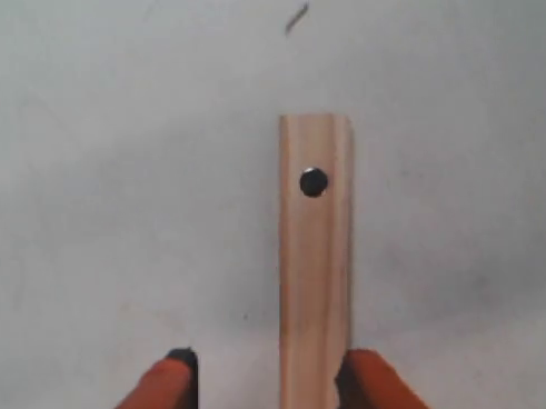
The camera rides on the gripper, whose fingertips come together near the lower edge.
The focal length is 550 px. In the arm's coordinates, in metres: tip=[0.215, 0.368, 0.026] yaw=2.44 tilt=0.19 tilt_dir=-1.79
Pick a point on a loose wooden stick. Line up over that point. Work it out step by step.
Loose wooden stick: pixel (316, 289)
Going straight down, the gripper lands at: (281, 337)
Offset right in the image ≈ 0.009 m
Offset up in the image ≈ 0.014 m
Image right, in the arm's axes = (cos(yaw), sin(yaw)) = (cos(2.44), sin(2.44)) = (-0.764, 0.645)
Image up, in the arm's axes = (-sin(yaw), cos(yaw)) = (-0.645, -0.764)
Move = offset right · image right + offset up · image up = 0.009 · (-0.764, 0.645) + 0.014 · (-0.645, -0.764) = (-0.016, -0.005) m
Target = tip + move = (0.215, 0.368) + (-0.016, -0.005) = (0.199, 0.363) m
Length of the move = √((-0.016)² + (-0.005)²) = 0.017 m
Lined up to begin with (within 0.02 m)? 0.017 < 0.02, so yes
